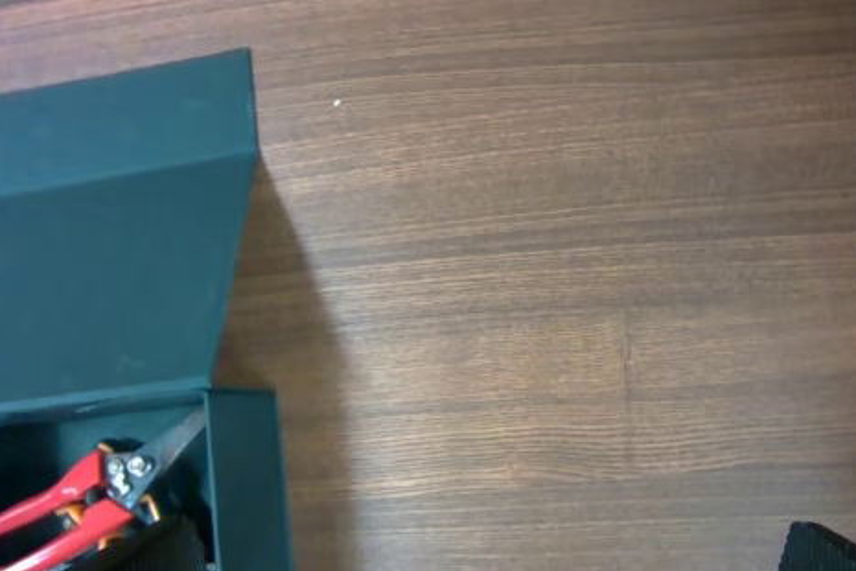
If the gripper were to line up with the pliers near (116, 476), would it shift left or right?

The pliers near (116, 476)? left.

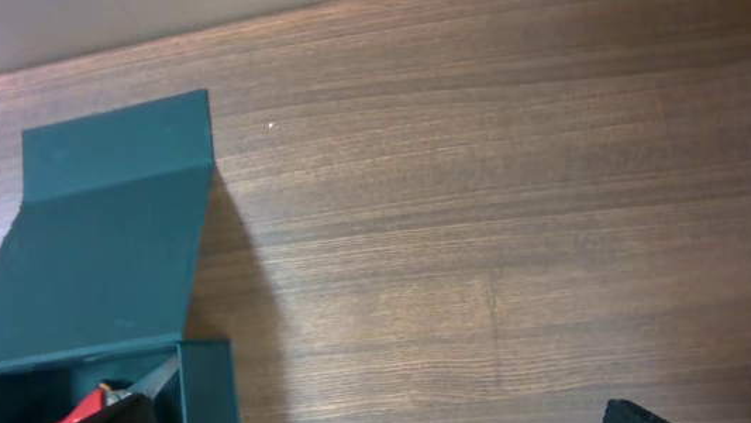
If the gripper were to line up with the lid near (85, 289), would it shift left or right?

The lid near (85, 289)? left.

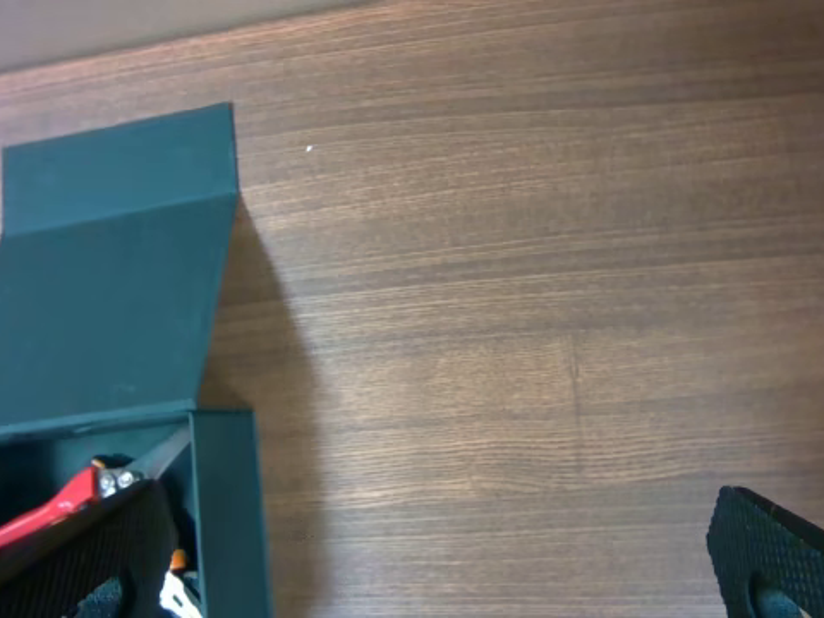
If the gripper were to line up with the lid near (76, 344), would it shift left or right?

The lid near (76, 344)? left.

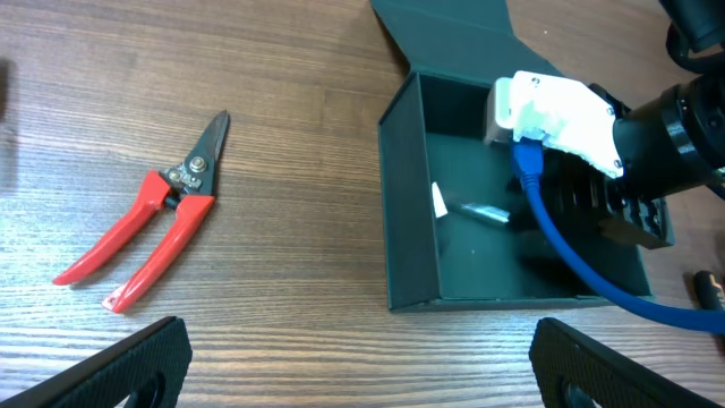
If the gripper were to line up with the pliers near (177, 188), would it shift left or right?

The pliers near (177, 188)? left.

